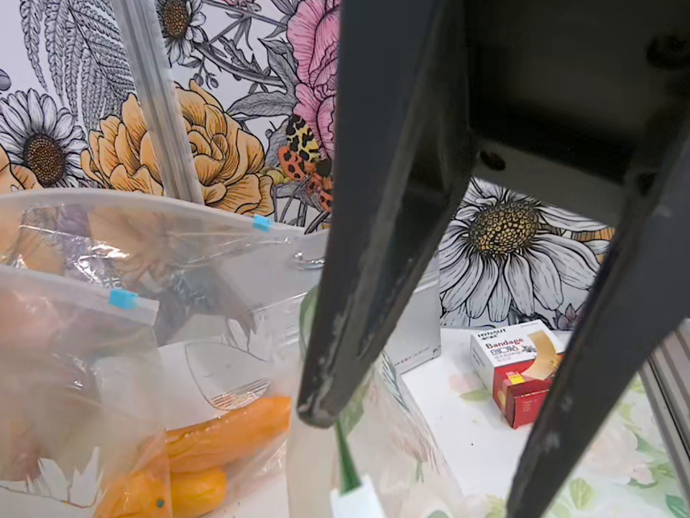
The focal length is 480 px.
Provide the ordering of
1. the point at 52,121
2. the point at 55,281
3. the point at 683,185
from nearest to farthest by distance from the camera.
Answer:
the point at 683,185, the point at 55,281, the point at 52,121

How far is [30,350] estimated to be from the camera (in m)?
0.333

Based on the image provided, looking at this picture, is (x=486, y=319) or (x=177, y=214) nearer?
(x=177, y=214)

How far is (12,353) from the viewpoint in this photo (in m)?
0.334

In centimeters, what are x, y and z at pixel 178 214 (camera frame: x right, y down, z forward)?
(-13.2, -3.1, 41.9)

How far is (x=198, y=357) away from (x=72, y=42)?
442mm

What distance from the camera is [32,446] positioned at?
0.333 metres

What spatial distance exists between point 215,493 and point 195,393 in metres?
0.111

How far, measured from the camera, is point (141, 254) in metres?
0.436

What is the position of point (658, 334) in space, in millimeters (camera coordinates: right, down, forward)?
(51, 11, 73)

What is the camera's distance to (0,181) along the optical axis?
1.869 feet

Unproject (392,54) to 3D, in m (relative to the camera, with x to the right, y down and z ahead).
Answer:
(0.009, -0.034, 0.090)

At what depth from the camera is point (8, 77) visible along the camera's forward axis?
1.924ft

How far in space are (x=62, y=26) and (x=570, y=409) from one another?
2.435 ft

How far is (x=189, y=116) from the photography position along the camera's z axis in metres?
0.807

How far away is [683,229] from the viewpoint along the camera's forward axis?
0.231 ft

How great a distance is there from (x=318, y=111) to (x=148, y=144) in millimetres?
266

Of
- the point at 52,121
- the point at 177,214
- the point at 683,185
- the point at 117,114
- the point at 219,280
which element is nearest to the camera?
the point at 683,185

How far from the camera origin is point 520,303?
0.772 m

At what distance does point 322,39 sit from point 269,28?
7.7 cm

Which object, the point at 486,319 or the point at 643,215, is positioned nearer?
the point at 643,215

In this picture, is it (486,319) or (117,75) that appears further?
(486,319)

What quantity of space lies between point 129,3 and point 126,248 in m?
0.457
